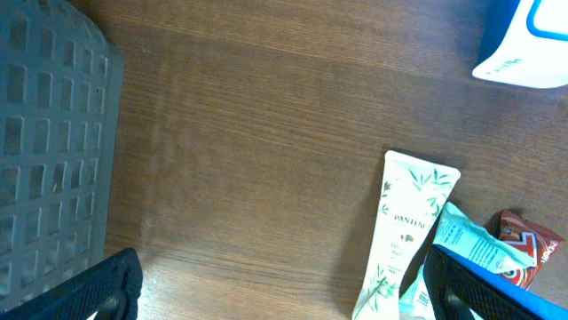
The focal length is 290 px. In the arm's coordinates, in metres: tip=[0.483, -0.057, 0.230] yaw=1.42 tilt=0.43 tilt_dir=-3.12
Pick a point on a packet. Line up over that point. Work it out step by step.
Packet: pixel (419, 181)
Spot straight below the gripper: (300, 184)
Error right in the picture ≈ 0.122 m
Error up in the picture ≈ 0.006 m
Picture right, in the arm's axes = (cos(yaw), sin(yaw)) = (cos(1.42), sin(1.42)) = (0.150, 0.989)
Picture up, in the arm's axes = (-sin(yaw), cos(yaw)) = (-0.989, 0.150)
Move = error right × picture right + error up × picture up = 0.122 × (0.150, 0.989) + 0.006 × (-0.989, 0.150) = (0.012, 0.122) m
Goal = tip + move = (0.483, -0.057) + (0.012, 0.122) = (0.495, 0.065) m
Length of the move = √(0.012² + 0.122²) = 0.123 m
Lined up before the move (within 0.02 m)? 0.123 ≥ 0.02, so no
